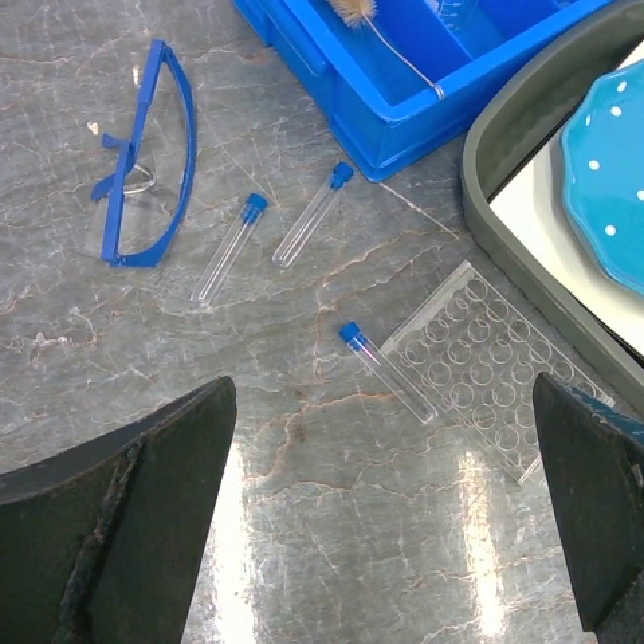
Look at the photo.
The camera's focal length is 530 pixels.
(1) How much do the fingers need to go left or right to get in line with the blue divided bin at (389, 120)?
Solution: 0.2 centimeters right
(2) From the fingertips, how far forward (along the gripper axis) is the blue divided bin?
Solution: approximately 19.8 centimeters
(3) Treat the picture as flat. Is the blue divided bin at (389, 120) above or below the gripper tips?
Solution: above
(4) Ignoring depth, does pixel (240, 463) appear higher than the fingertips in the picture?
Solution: no
